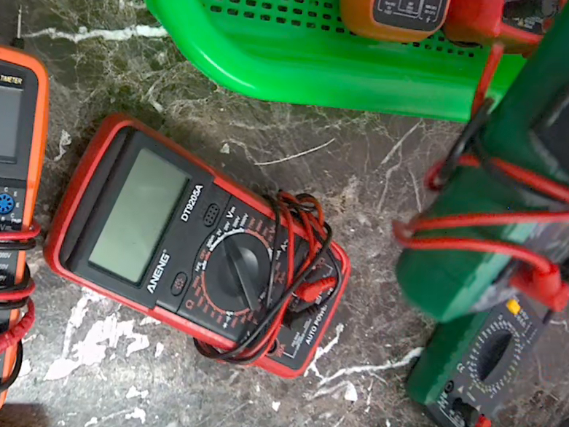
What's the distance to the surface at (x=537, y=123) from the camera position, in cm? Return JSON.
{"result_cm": 15.1}

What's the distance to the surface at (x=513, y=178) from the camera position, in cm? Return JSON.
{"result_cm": 16.8}

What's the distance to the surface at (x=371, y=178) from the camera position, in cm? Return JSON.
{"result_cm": 39.1}

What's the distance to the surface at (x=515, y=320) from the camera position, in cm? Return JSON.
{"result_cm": 48.0}

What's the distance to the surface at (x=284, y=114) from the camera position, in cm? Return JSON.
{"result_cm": 33.2}

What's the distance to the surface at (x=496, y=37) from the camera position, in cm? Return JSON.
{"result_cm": 35.6}

